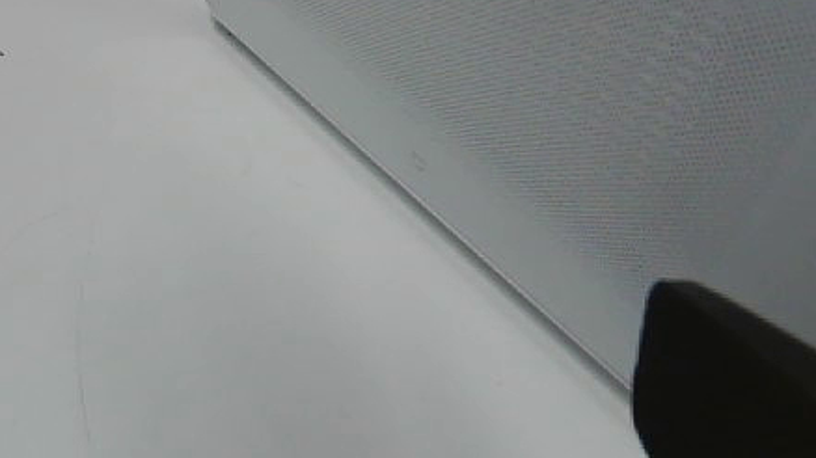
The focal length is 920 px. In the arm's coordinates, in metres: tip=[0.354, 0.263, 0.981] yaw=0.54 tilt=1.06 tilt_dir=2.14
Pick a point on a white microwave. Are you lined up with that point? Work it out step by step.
White microwave: pixel (576, 0)
Where the gripper would land, going straight down: below the picture
Offset right in the picture: about 0.096 m
Offset up in the picture: about 0.185 m
Picture right, in the arm's axes = (cos(yaw), sin(yaw)) = (cos(0.54), sin(0.54)) = (0.858, 0.514)
Picture up, in the arm's axes = (-sin(yaw), cos(yaw)) = (-0.514, 0.858)
Move = offset right * picture right + offset up * picture up = 0.096 * (0.858, 0.514) + 0.185 * (-0.514, 0.858) = (-0.013, 0.208) m
Target = tip + move = (0.354, 0.263) + (-0.013, 0.208) = (0.341, 0.471) m
Length of the move = sqrt((-0.013)^2 + 0.208^2) = 0.208 m
Lined up (within 0.02 m)? 0.208 >= 0.02, so no
